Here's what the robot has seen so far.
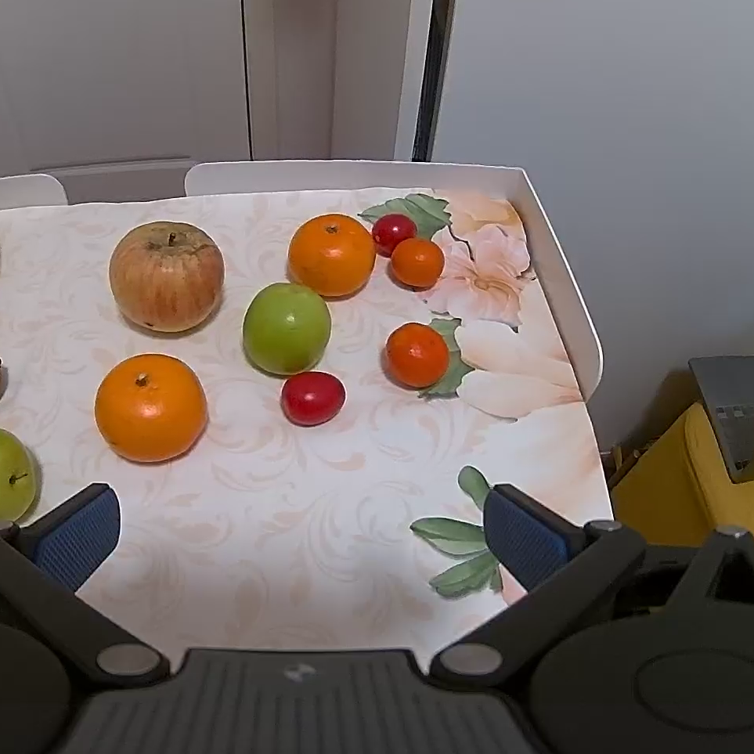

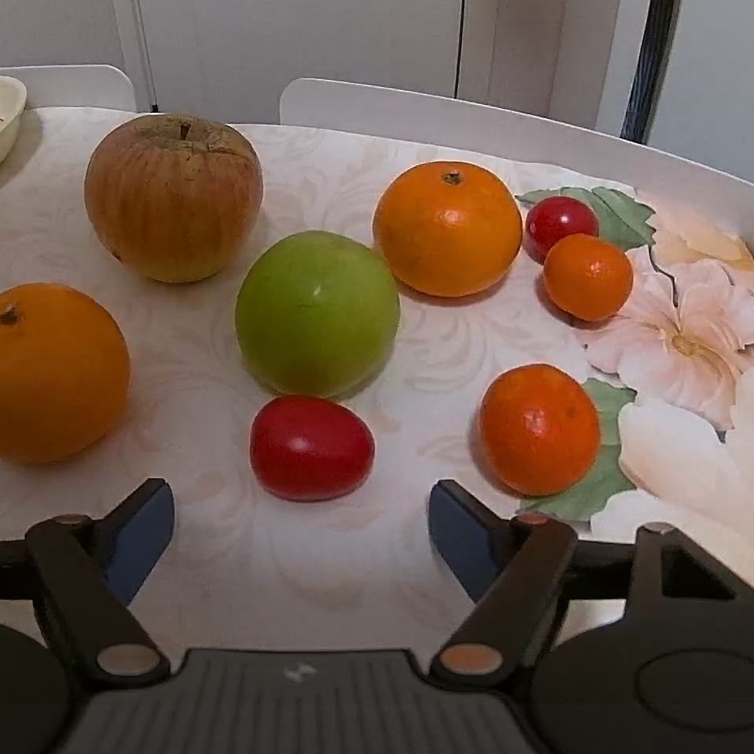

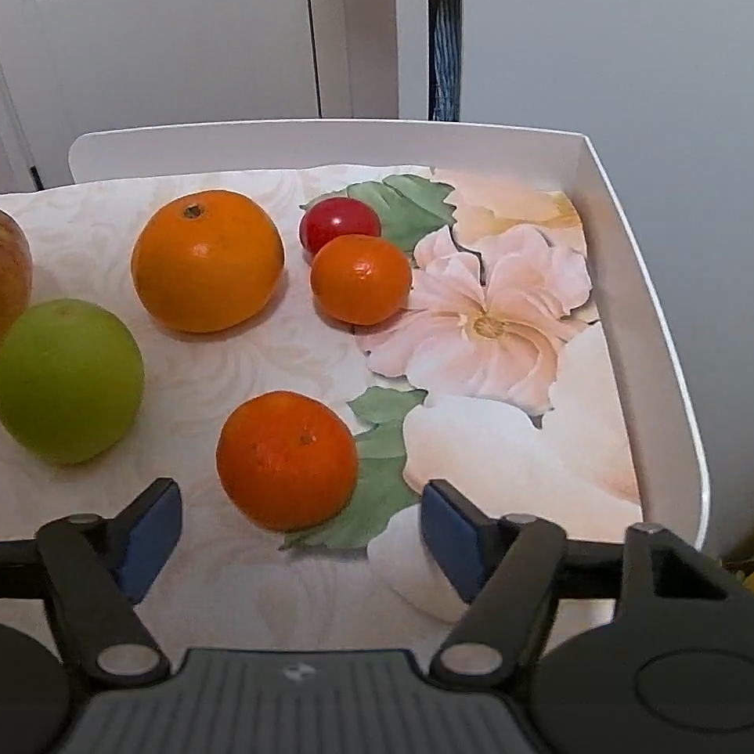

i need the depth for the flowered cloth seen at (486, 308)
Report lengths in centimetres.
22.5
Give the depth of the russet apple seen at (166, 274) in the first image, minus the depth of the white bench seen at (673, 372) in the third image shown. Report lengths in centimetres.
19.6
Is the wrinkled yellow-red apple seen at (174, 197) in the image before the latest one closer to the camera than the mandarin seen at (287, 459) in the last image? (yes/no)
No
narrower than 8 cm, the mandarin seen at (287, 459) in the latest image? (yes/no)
Yes
